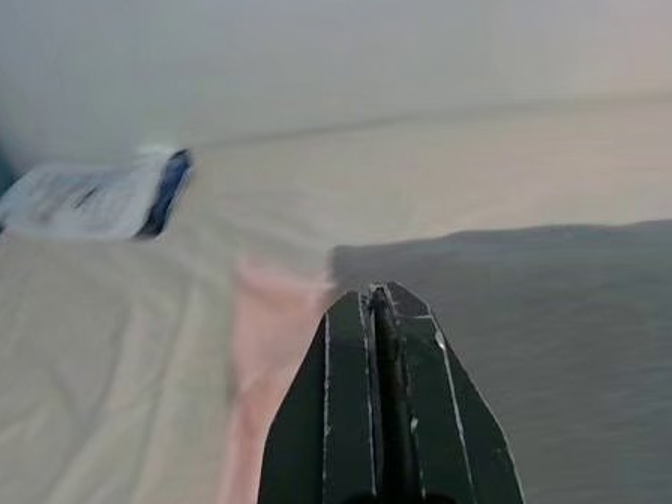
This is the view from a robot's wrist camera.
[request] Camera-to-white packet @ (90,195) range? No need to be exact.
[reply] 0.90 m
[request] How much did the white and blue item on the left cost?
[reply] The photo can't tell me that
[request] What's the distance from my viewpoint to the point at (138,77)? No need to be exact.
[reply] 0.86 m
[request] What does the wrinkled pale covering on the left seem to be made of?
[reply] Fabric
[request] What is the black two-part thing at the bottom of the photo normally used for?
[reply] Gripping and picking things up
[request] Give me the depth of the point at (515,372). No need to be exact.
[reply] 0.26 m
